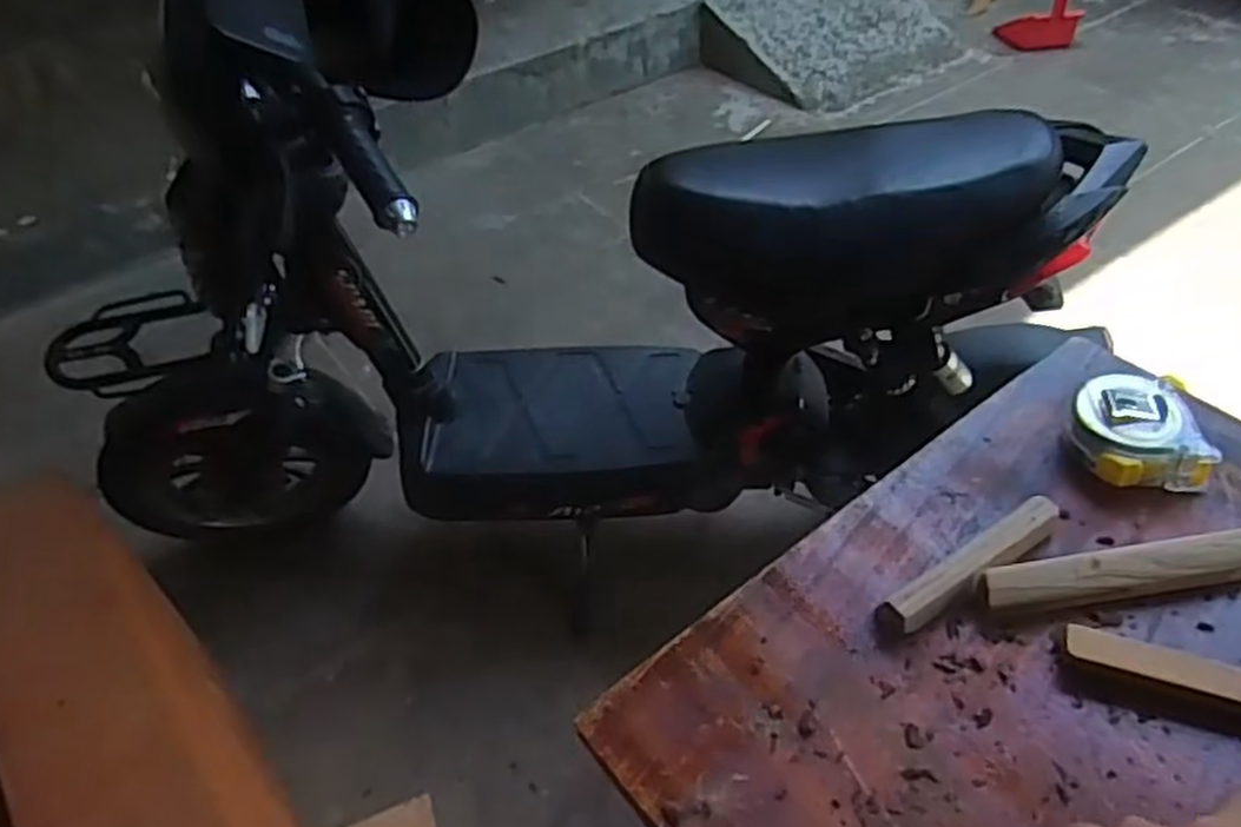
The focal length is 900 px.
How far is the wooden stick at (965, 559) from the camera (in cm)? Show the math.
Opposite edges: (878, 630), (1056, 504)
Real size ≈ 10.8 cm
Size in the image = √((1056 − 878)² + (630 − 504)²) = 218 px
Depth = focal length × real size ÷ size in the image = 900 × 10.8 ÷ 218 = 44.6 cm
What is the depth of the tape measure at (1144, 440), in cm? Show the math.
Opposite edges: (1074, 450), (1219, 450)
Real size ≈ 8.0 cm
Size in the image = 1219 − 1074 = 145 px
Depth = focal length × real size ÷ size in the image = 900 × 8.0 ÷ 145 = 49.7 cm
